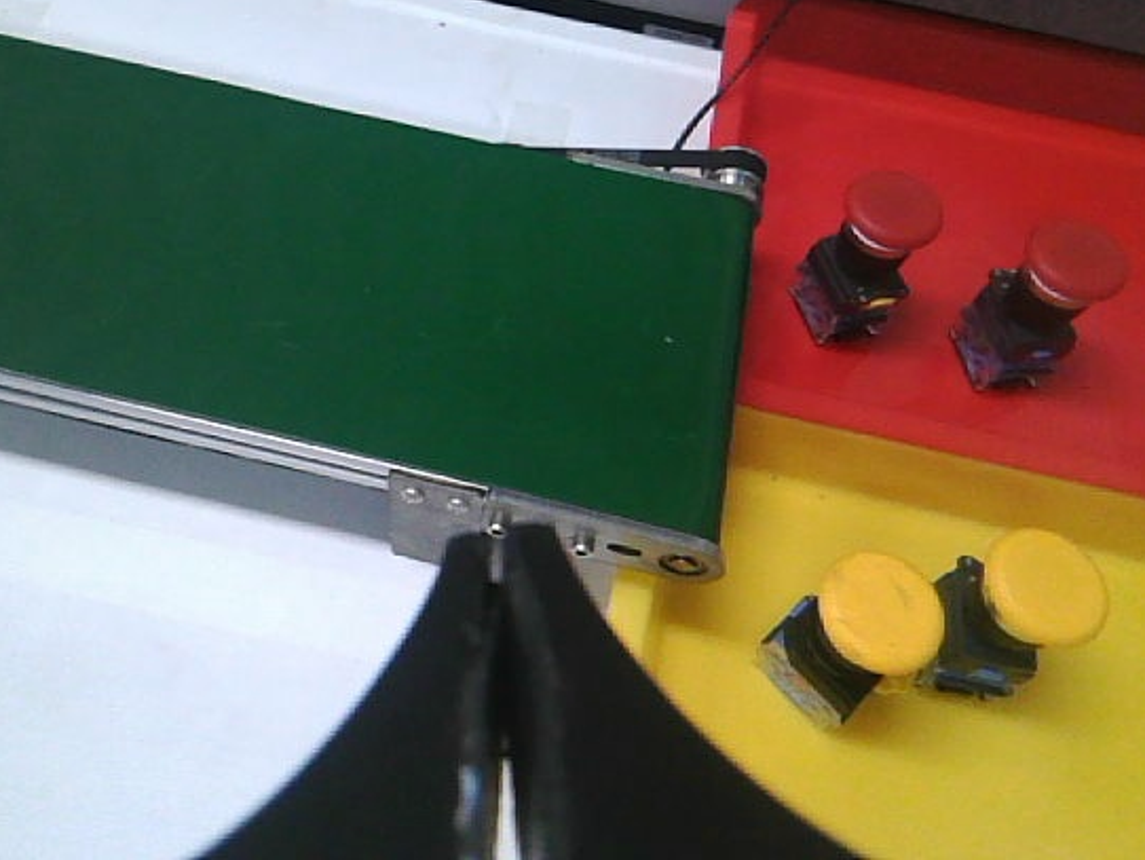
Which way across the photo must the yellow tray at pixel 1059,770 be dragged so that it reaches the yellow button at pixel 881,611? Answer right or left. left
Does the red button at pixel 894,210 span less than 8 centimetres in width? Yes.
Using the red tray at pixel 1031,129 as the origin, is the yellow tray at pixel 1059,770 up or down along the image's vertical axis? down
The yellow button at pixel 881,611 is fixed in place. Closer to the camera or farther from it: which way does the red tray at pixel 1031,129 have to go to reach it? closer
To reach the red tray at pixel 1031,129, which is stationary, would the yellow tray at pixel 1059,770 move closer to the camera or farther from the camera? farther
